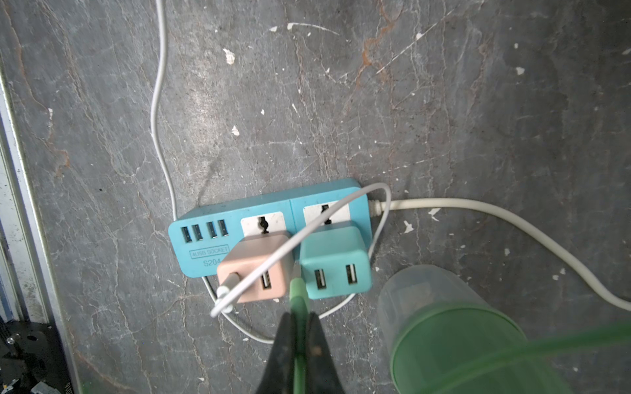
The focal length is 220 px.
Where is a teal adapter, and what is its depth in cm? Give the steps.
Location: (334, 255)
Opposite edges: (328, 224), (340, 295)
Size in pixels = √((340 − 328)² + (295 − 224)²) = 72 px
True size ≈ 4.3 cm
Depth = focal length × true size / size in pixels = 220 × 4.3 / 72 = 13.1 cm
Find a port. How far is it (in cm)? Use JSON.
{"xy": [320, 281], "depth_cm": 12.8}
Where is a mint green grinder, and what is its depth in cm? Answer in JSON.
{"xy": [441, 327], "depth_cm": 13.4}
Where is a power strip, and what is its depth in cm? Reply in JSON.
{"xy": [204, 234], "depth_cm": 17.3}
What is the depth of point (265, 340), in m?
0.227
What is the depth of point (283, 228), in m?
0.166
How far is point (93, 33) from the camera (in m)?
0.170
